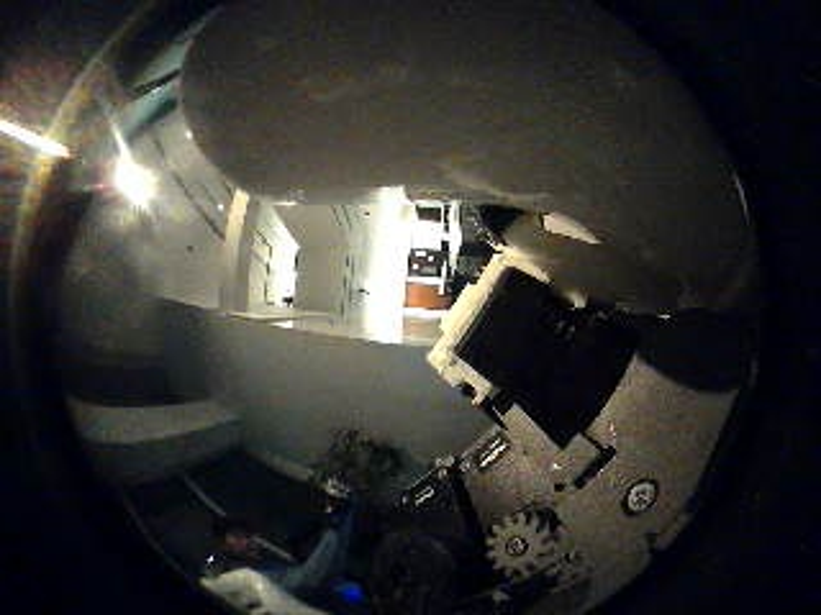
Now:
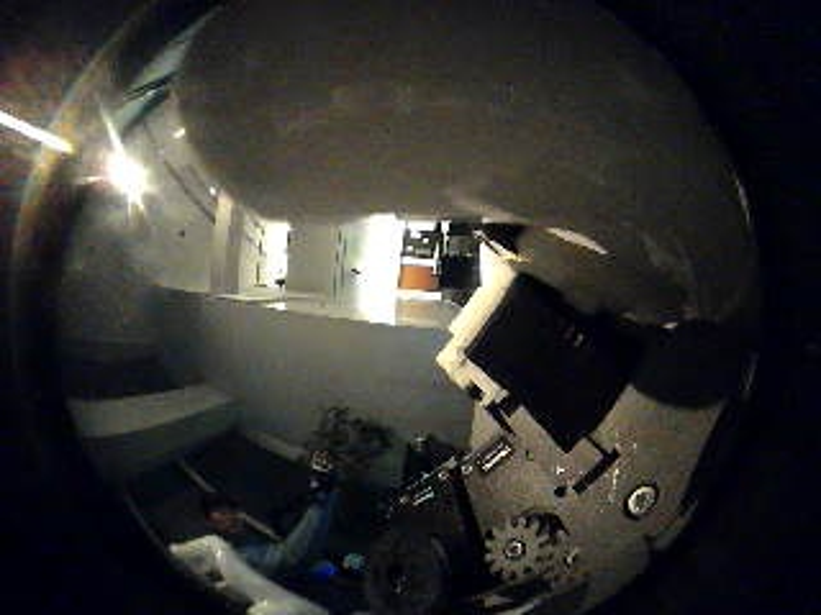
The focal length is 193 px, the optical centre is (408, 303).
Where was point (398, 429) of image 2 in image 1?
[409, 449]
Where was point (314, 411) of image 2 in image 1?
[321, 431]
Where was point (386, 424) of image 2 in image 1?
[397, 444]
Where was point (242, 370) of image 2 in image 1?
[248, 388]
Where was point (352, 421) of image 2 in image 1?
[363, 442]
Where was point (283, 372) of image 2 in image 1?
[291, 392]
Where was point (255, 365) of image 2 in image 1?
[261, 383]
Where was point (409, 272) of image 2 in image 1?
[414, 291]
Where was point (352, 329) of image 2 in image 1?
[363, 349]
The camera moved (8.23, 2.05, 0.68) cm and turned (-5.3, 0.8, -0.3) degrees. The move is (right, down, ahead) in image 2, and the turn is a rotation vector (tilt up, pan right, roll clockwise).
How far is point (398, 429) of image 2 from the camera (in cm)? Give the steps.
Match in image 1: (409, 449)
Lens distortion: too large to triangulate
Depth ≈ 178.5 cm
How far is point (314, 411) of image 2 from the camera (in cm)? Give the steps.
Match in image 1: (321, 431)
Lens distortion: too large to triangulate
Depth ≈ 184.2 cm
